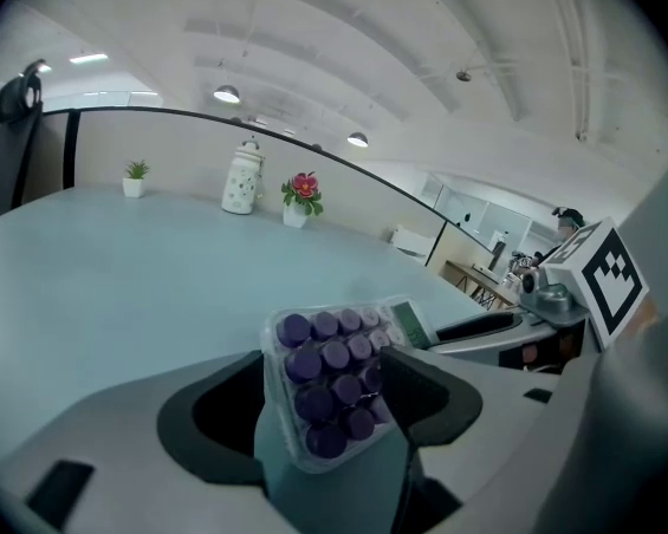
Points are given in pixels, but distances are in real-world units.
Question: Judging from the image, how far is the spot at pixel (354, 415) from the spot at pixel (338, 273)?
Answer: 0.233 meters

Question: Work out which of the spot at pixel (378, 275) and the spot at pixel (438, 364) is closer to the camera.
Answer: the spot at pixel (438, 364)

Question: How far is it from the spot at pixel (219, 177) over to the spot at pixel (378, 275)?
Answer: 0.520 meters

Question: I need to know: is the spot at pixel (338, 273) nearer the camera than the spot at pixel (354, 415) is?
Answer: no

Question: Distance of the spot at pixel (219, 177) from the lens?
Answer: 0.434 meters

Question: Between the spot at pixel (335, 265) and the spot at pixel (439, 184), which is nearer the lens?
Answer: the spot at pixel (335, 265)

